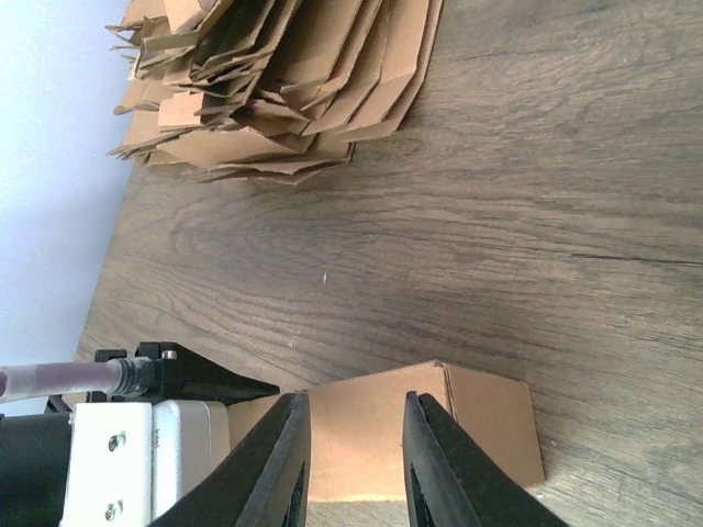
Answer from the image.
i need the depth for the spot at pixel (533, 163)
A) 0.265 m B) 0.485 m C) 0.145 m
Answer: A)
The spot at pixel (517, 226) is how far from the camera?
A) 0.262 m B) 0.143 m
Answer: A)
Work out how far the spot at pixel (31, 80) is from the camera's viewpoint.
A) 0.643 m B) 0.390 m C) 1.060 m
Answer: A)
Which has the larger depth value, the spot at pixel (501, 58) or the spot at pixel (624, 155)?
A) the spot at pixel (501, 58) B) the spot at pixel (624, 155)
Answer: A)
Guess how far the spot at pixel (537, 291) is from the lens.
A) 0.526 m B) 0.245 m
Answer: B)
